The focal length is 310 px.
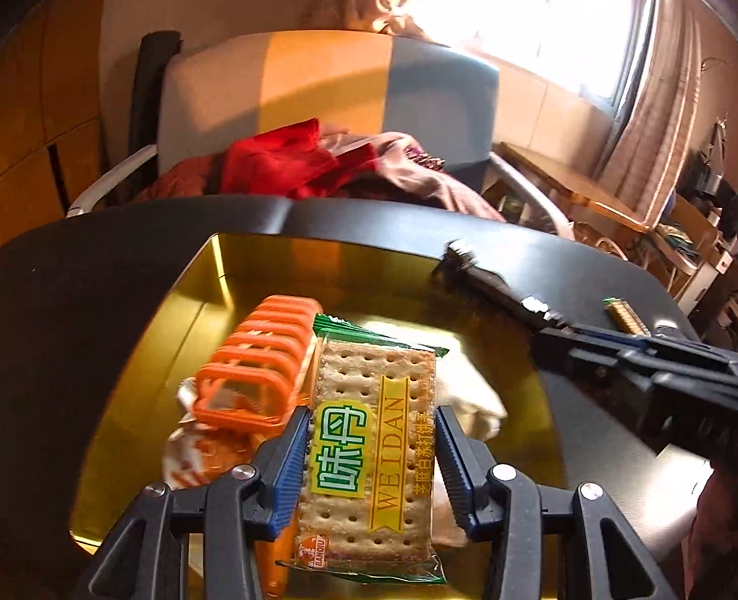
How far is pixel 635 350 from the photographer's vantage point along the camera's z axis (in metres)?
0.081

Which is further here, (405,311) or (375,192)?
(375,192)

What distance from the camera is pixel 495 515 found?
5.9 centimetres

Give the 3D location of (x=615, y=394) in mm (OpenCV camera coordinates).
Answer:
(89, 31, 81)

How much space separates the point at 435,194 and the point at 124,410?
1.877 ft

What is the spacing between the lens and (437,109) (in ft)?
2.672

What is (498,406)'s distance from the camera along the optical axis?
0.177m

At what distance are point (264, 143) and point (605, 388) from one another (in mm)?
851

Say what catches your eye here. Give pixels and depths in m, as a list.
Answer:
- orange plastic rack [258,362]: 0.133 m
- cracker packet [374,452]: 0.095 m
- chair [329,95]: 0.771 m
- gold-lined box [218,266]: 0.268 m

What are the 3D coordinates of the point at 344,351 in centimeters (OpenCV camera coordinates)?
(-1.0, 2.0, 12.2)

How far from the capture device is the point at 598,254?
510 millimetres

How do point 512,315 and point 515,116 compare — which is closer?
point 512,315

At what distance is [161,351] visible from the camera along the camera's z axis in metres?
0.185

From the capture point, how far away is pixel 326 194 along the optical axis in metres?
0.600

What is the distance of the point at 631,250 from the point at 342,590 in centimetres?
199.6

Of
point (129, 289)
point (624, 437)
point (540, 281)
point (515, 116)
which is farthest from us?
point (515, 116)

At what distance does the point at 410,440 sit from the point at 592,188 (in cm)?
133.6

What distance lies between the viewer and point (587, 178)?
1.119 m
